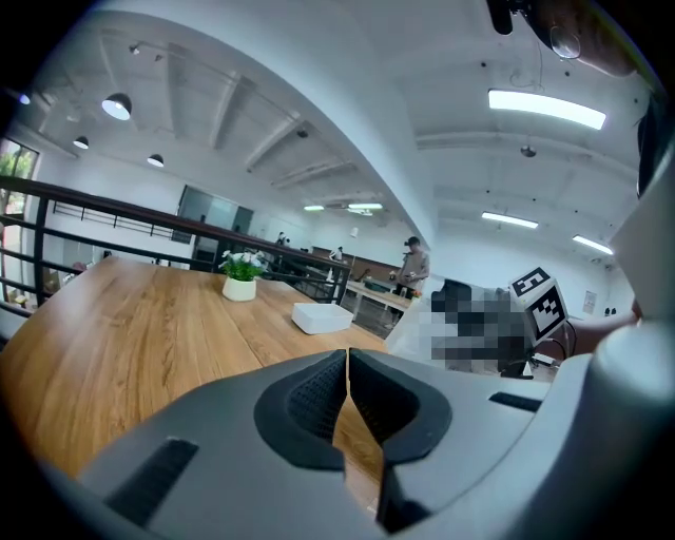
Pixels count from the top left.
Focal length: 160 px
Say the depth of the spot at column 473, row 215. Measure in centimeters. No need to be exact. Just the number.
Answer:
376
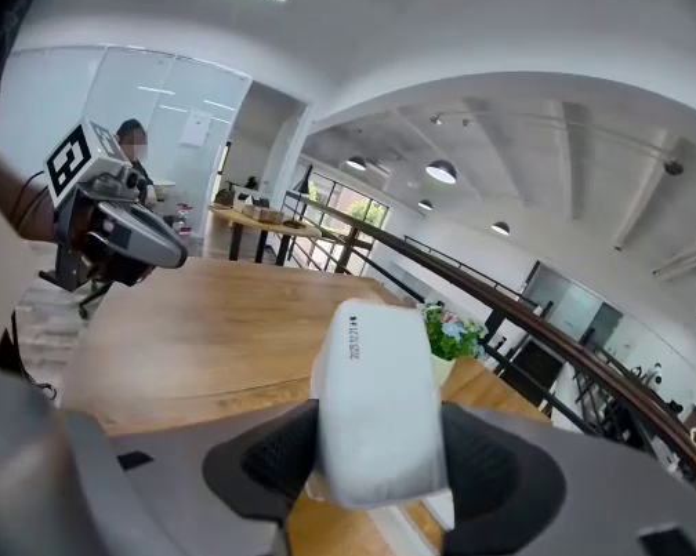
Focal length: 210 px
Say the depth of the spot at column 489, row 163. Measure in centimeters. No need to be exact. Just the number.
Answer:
413
